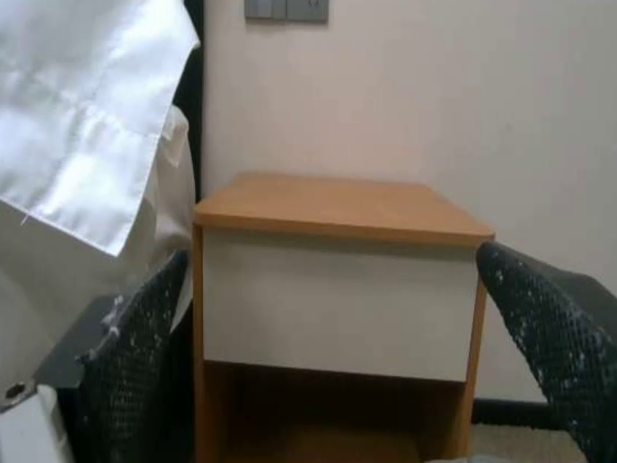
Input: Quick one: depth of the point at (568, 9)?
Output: ~707mm
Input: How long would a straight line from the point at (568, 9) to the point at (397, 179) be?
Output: ~412mm
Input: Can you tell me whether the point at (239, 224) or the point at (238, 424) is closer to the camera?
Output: The point at (239, 224)
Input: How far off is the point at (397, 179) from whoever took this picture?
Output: ~786mm
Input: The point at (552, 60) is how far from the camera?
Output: ~731mm
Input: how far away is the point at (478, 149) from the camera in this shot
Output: ~773mm
